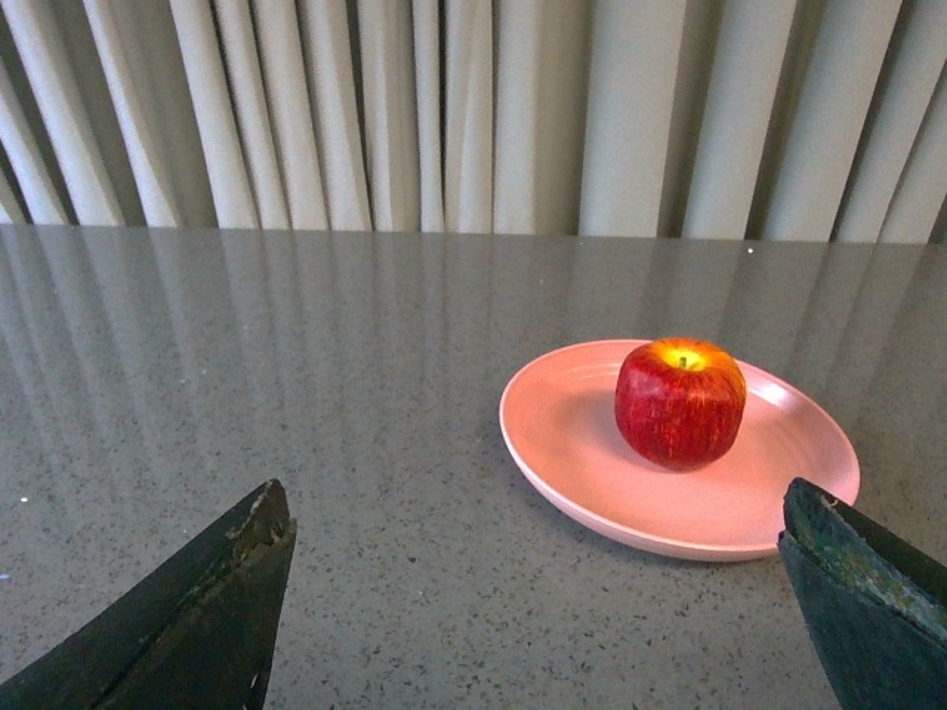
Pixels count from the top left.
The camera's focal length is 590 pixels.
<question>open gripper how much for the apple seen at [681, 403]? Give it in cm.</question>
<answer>6.6 centimeters</answer>
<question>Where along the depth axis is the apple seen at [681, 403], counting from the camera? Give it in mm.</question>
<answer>302 millimeters</answer>
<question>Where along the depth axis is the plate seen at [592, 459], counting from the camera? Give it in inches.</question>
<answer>13.7 inches</answer>
